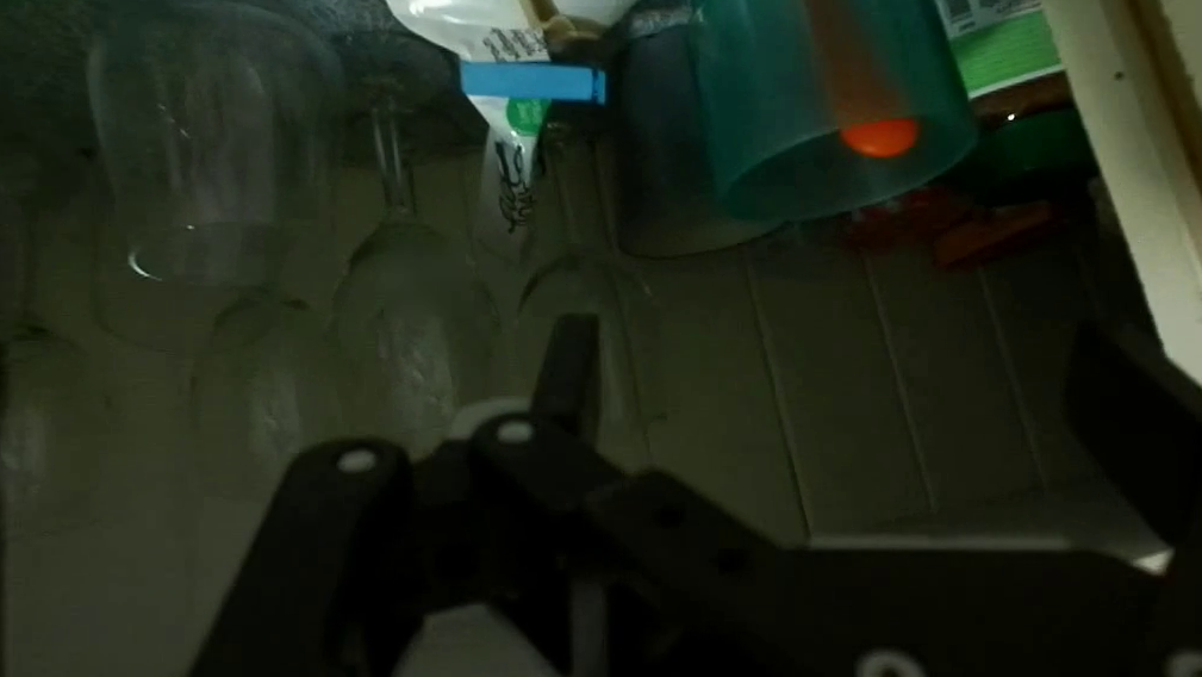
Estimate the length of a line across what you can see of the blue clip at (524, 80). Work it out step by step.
Actual size: about 5.6 cm
Edges: (461, 76), (605, 86)
Size in pixels = sqrt((605 - 461)^2 + (86 - 76)^2) = 144 px
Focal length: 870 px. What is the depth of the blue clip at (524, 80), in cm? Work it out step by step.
Distance = focal length * actual size / size in pixels = 870 * 5.6 / 144 = 33.8 cm
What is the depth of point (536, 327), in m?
0.483
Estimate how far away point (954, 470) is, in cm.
53.9
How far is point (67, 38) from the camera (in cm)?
35.7
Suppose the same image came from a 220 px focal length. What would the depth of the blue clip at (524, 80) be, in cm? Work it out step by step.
Distance = focal length * actual size / size in pixels = 220 * 5.6 / 144 = 8.6 cm
